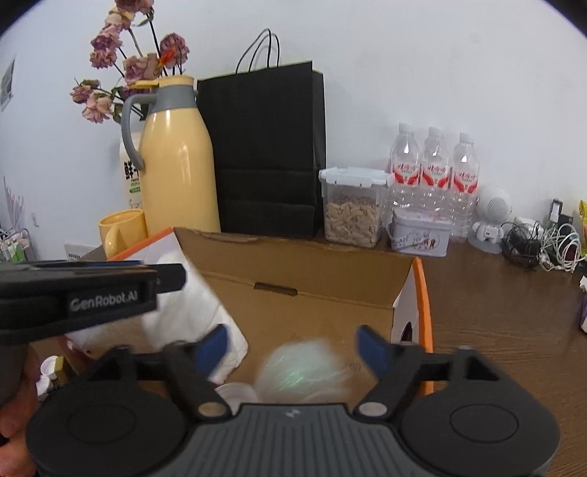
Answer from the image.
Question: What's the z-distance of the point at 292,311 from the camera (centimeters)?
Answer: Roughly 31 cm

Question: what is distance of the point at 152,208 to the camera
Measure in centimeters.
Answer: Roughly 41 cm

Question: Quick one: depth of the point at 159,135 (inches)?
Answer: Roughly 14 in

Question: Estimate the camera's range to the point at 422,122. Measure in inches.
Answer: Roughly 18 in

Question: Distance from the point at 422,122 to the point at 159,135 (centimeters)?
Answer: Roughly 49 cm

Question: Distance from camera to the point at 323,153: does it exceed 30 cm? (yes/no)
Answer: Yes

